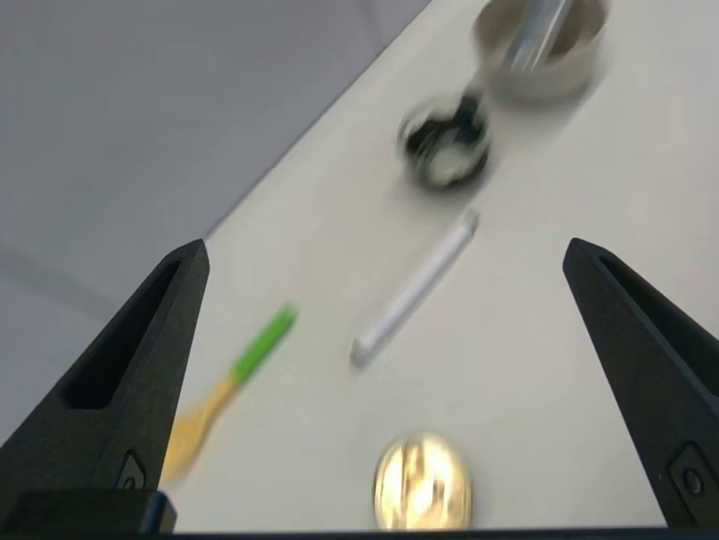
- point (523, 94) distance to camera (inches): 18
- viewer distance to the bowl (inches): 17
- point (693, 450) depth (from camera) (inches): 3
